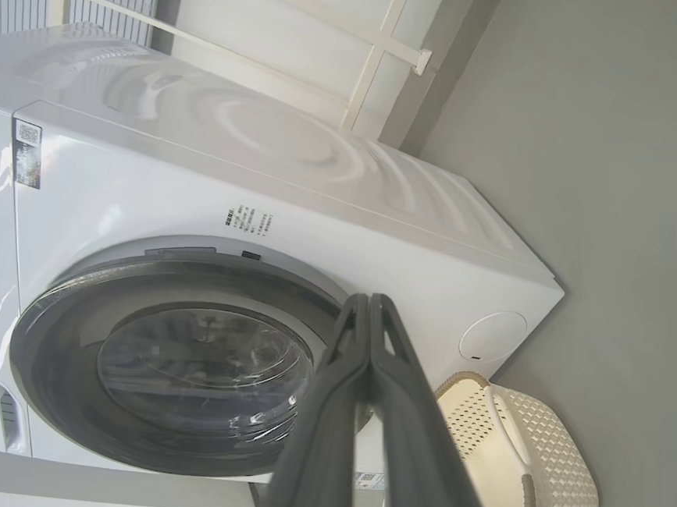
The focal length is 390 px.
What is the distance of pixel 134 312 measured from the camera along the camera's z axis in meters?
0.46

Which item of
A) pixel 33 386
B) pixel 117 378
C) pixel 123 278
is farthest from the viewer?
pixel 117 378

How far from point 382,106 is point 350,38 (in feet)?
0.77

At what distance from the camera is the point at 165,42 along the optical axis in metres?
1.20

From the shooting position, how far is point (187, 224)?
434 millimetres

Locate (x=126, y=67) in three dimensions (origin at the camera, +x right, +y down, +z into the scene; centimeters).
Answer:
(-31.2, -27.4, 59.0)

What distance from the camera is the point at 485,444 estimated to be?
0.64 meters

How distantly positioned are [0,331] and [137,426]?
23.5 cm

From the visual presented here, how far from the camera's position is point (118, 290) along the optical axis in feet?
1.38

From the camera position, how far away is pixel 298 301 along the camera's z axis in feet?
1.43

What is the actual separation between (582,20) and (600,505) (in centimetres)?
80.0

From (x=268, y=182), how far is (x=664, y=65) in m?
0.57

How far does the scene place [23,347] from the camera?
43.5cm

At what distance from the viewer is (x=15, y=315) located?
0.48m

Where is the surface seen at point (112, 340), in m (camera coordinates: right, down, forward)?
(-0.285, 0.110, 0.488)

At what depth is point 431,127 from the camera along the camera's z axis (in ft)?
3.92

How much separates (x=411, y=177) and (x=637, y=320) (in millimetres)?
432

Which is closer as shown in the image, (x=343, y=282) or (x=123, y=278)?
(x=123, y=278)

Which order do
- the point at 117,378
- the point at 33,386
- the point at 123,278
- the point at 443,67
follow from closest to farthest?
the point at 123,278, the point at 33,386, the point at 117,378, the point at 443,67

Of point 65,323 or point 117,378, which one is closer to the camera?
point 65,323

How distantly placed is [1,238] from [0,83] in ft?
0.52

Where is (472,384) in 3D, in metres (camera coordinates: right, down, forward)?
(0.197, 0.193, 0.549)
